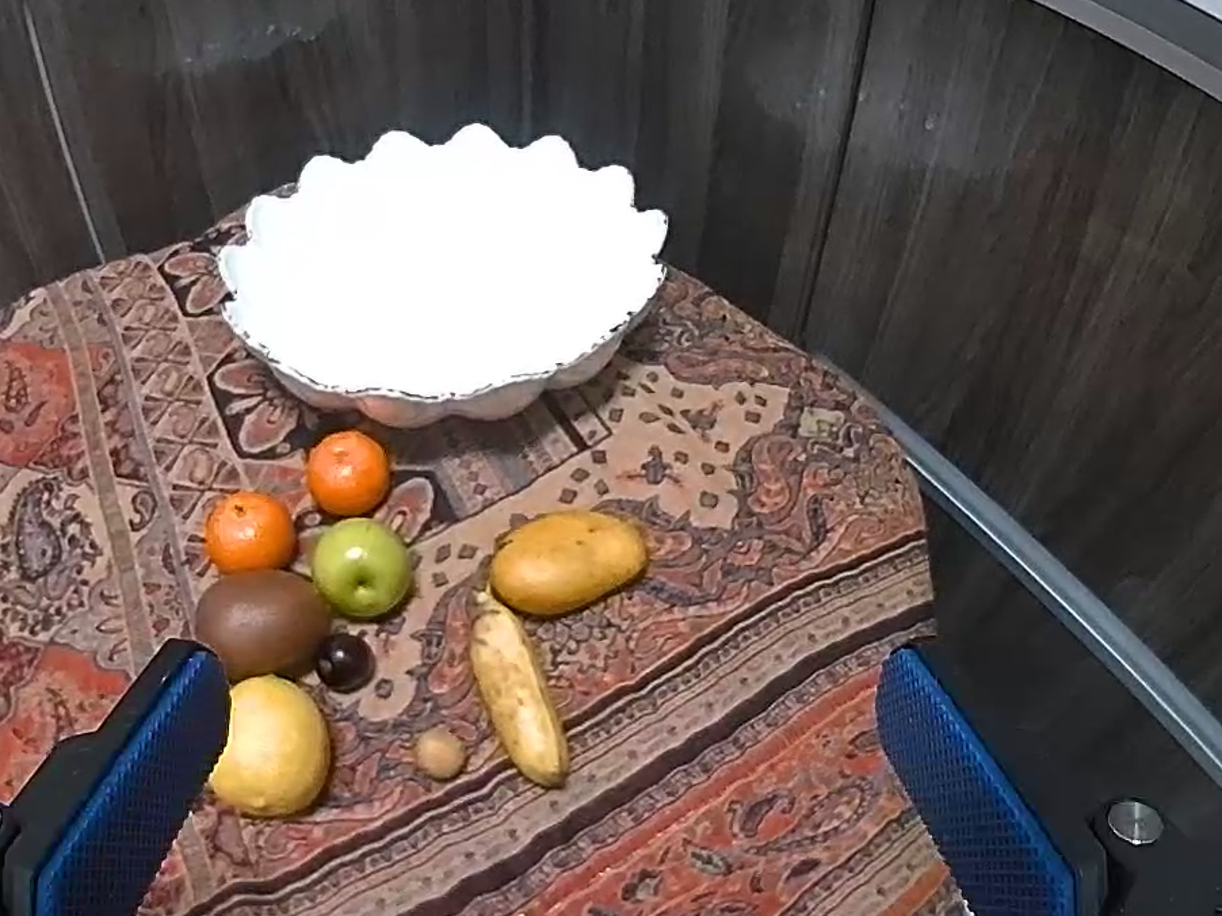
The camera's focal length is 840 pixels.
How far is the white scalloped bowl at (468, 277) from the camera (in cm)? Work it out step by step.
Real size ≈ 27.2 cm
Opposite edges: (229, 294), (657, 257)
Apparent size = √((657 - 229)² + (294 - 257)²) = 430 px
Depth = focal length × real size / apparent size = 840 × 27.2 / 430 = 53.1 cm
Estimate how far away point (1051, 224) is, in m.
0.390
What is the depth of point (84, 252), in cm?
64.6
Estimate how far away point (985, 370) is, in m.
0.475
